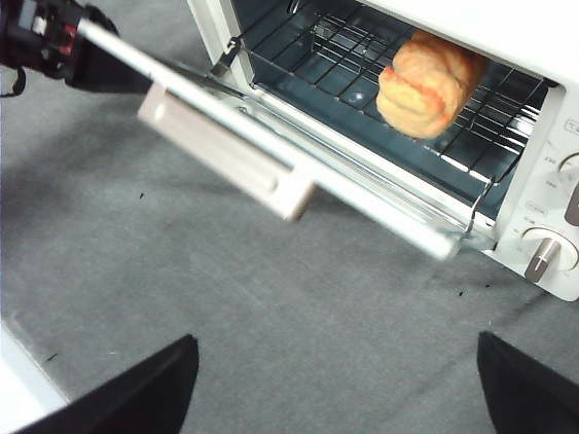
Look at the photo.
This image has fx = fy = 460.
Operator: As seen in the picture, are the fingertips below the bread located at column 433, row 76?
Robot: yes
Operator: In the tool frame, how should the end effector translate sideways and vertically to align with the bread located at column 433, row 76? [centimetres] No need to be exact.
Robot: 6 right / 6 up
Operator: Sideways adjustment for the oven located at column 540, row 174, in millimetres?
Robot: 112 right
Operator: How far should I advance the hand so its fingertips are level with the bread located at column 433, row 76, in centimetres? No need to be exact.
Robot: 19
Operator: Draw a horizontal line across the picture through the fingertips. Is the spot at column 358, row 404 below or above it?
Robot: below
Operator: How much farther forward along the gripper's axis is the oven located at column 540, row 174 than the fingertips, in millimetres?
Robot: 149
